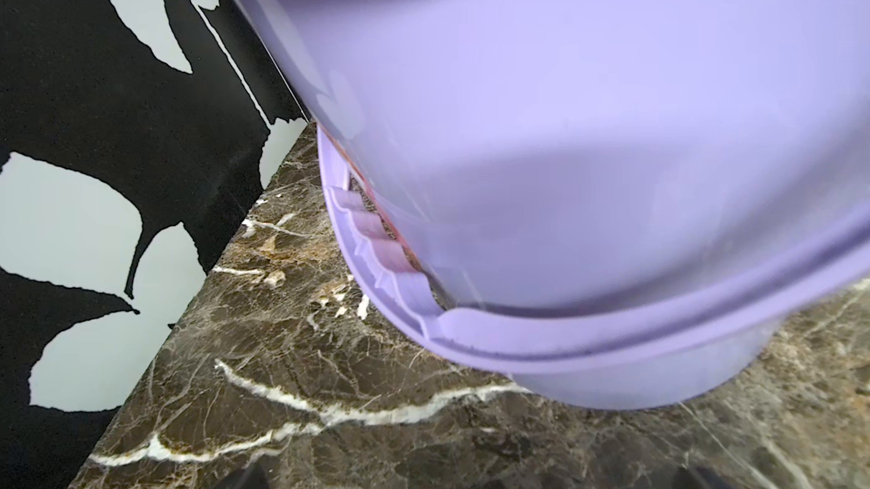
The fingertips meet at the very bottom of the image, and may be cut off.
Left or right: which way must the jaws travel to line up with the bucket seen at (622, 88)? right
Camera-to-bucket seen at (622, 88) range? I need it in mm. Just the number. 59
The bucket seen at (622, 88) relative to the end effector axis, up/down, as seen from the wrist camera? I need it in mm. 80 up
